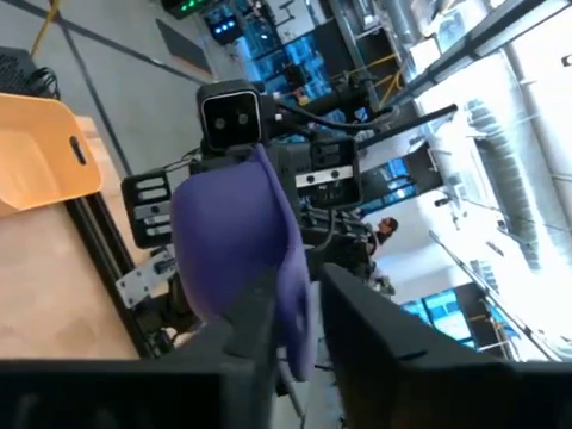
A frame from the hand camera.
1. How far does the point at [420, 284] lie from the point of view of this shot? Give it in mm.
The camera is 4777 mm from the point at [420, 284].
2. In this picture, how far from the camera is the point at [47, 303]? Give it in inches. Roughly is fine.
Looks like 19 in.
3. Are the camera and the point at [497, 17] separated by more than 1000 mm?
Yes.
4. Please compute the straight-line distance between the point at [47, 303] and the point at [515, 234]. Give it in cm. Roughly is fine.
Somewhere around 465 cm.
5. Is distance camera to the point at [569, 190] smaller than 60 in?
No.
